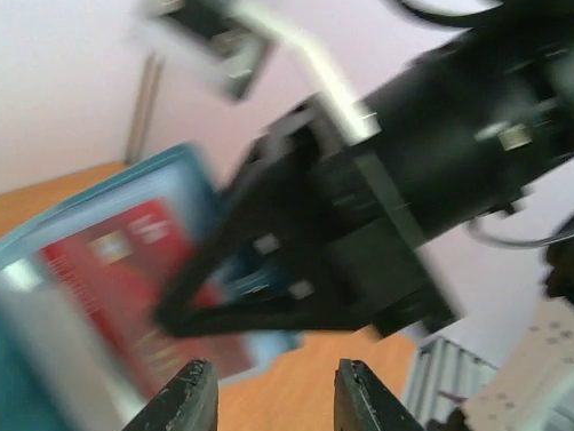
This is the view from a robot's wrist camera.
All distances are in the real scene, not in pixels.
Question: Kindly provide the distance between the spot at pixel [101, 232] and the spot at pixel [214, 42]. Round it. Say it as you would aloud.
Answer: three inches

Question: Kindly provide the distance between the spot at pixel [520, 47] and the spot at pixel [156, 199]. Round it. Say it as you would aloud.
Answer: five inches

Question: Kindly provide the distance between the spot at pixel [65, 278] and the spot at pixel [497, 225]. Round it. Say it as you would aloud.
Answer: twenty-seven inches

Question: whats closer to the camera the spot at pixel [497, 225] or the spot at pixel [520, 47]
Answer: the spot at pixel [520, 47]

